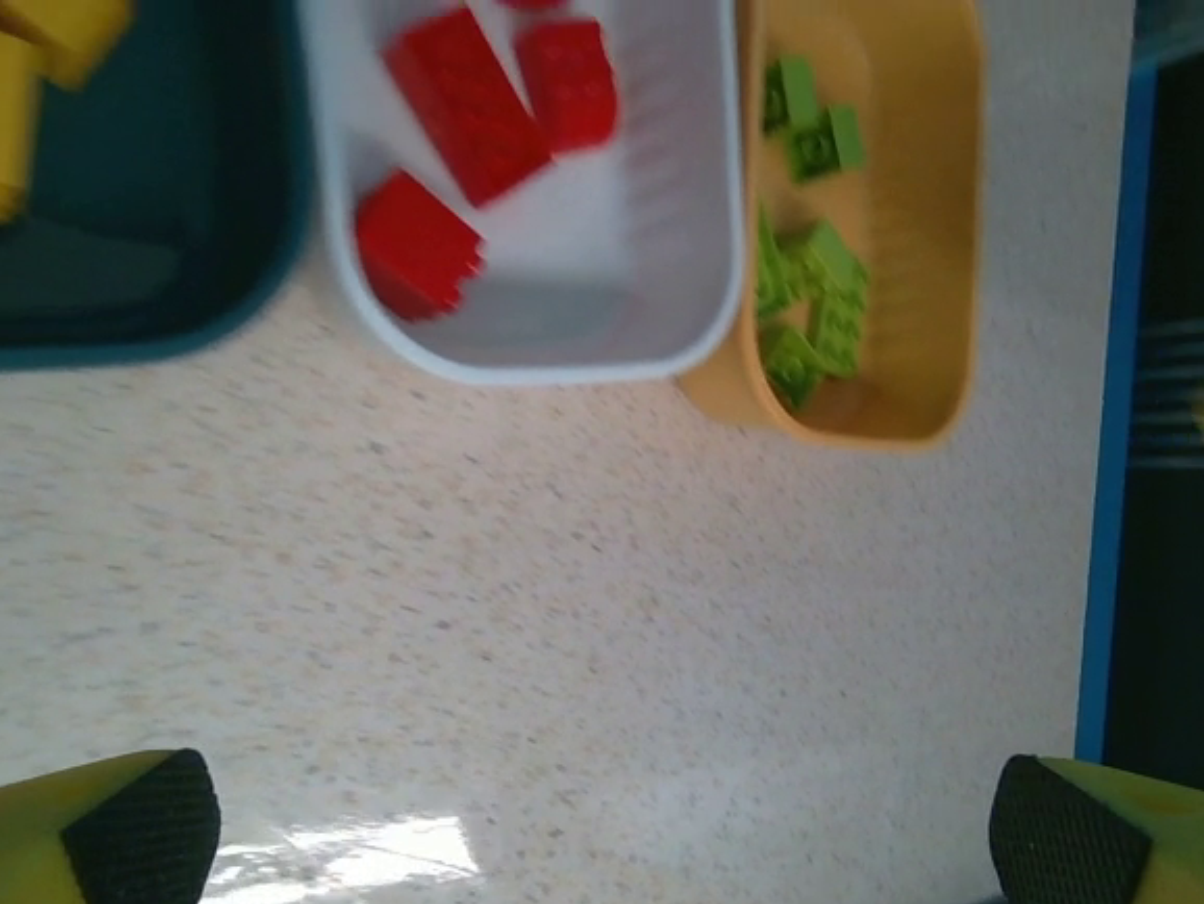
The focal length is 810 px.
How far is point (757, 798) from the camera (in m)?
0.425
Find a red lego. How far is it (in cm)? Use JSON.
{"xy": [482, 130], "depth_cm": 29.5}
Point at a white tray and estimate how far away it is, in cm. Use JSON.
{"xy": [613, 275], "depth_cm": 35.4}
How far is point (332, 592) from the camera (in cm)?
29.5
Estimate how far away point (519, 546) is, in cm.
33.9
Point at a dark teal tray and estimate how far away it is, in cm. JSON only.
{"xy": [159, 234], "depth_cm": 25.6}
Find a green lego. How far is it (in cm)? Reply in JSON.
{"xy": [788, 355], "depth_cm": 39.8}
